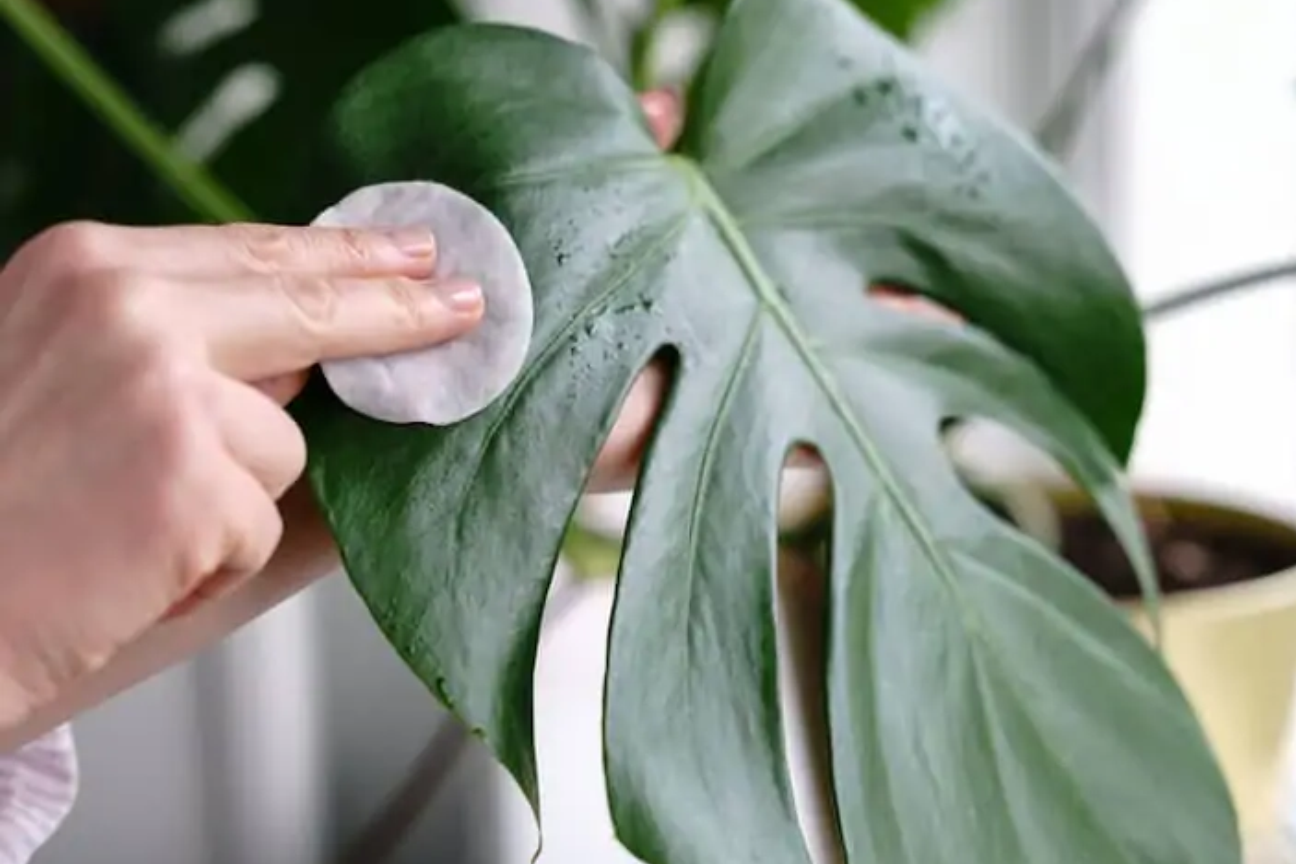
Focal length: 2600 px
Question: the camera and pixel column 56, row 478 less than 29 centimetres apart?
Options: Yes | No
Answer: No

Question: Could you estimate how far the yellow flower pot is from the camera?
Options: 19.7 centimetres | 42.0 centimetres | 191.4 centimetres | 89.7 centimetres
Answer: 89.7 centimetres

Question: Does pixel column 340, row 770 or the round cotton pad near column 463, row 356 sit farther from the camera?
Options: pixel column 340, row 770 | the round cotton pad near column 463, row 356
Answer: pixel column 340, row 770

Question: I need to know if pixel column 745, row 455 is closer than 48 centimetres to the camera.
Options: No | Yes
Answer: No

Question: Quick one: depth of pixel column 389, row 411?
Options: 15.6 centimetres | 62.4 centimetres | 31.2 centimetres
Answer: 62.4 centimetres

